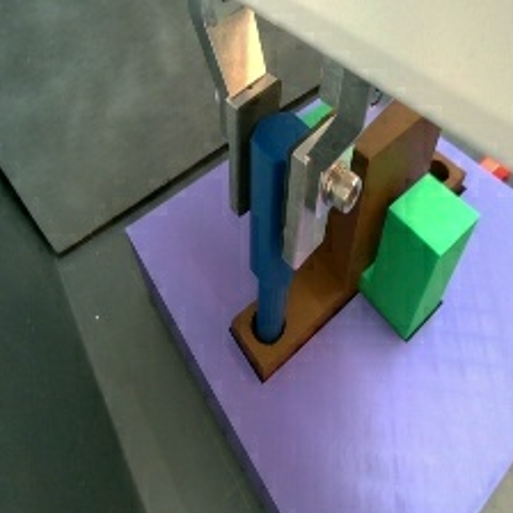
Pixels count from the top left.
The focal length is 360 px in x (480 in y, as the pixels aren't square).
the way the lavender board at (372, 454) has to move sideways to be horizontally centred in the shot: left.
The position of the green block at (427, 232), relative to the lavender board at (372, 454) in the camera's left/right, up/down and forward/back directions, is 22mm right, 80mm up and 9mm back.
